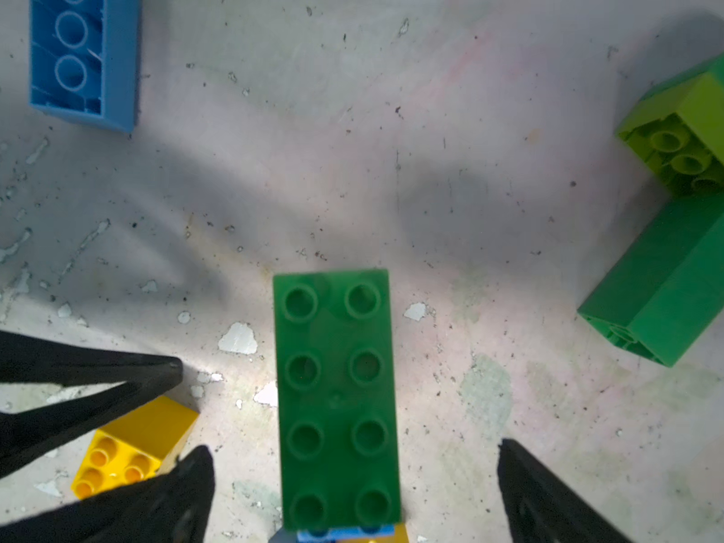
Work out which of the point at column 653, row 338 and the point at column 465, row 432 is closer to the camera.

point at column 653, row 338

depth from camera for the point at column 14, row 163
Answer in centimeters. Leave out the unit.

15.3

Determine whether the point at column 566, row 413 is positioned farther from the camera than the point at column 159, row 89.

Yep

In terms of distance to the camera, which is greater: the point at column 11, row 500 or the point at column 174, row 512?

point at column 11, row 500

Give an estimate of the distance between the point at column 653, row 338 and the point at column 14, row 163. Answer in centimeters. Leave out the unit.

33.2

